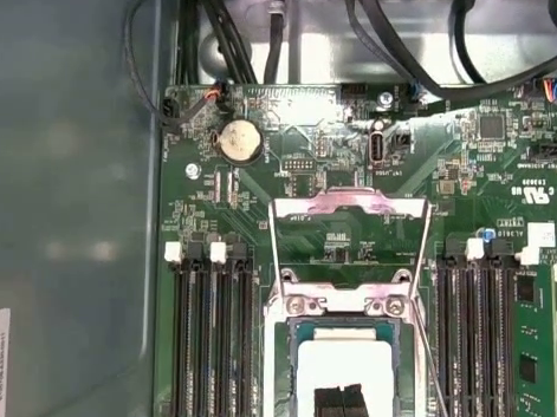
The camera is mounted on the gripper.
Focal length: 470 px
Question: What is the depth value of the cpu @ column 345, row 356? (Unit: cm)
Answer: 21.0 cm.

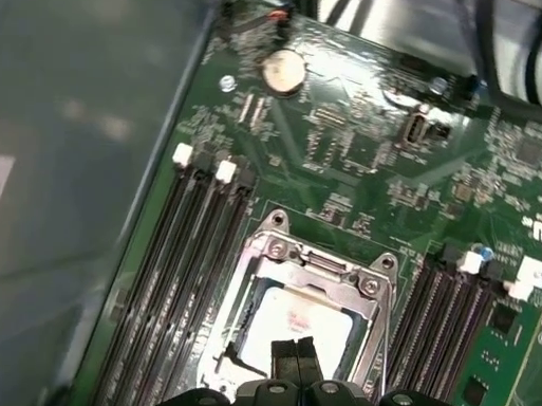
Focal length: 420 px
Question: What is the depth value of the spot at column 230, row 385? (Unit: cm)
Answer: 19.3 cm.

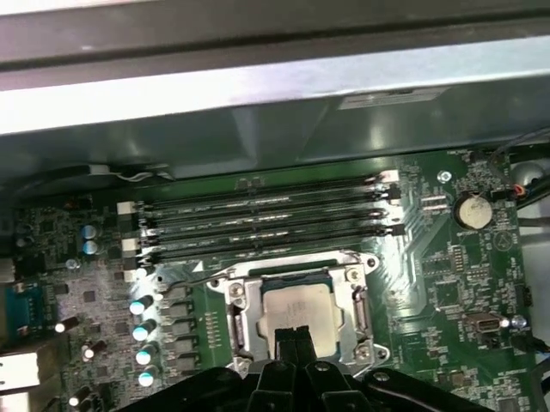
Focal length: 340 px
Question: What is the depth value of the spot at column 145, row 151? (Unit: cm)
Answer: 13.7 cm.

